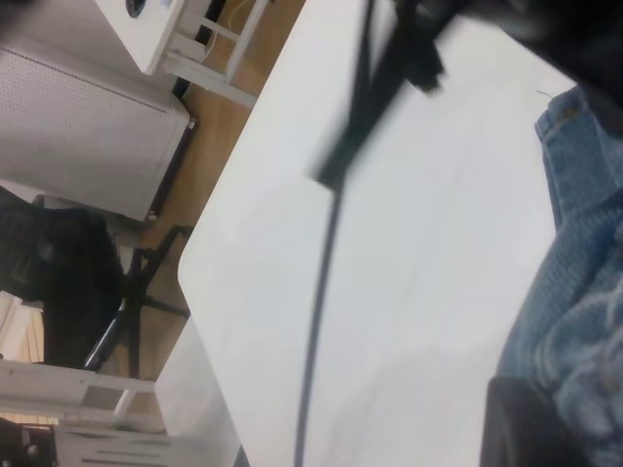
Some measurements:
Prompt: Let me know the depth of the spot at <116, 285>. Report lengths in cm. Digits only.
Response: 276.1

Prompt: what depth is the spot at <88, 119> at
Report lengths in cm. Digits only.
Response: 303.8

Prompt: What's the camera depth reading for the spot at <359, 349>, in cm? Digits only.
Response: 51.1

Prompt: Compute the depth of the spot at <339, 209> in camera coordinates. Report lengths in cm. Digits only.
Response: 58.1

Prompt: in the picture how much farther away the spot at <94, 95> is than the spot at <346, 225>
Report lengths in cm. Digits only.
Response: 242.3

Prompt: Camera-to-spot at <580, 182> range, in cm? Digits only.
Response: 38.6

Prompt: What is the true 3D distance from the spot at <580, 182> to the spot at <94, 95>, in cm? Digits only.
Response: 288.1

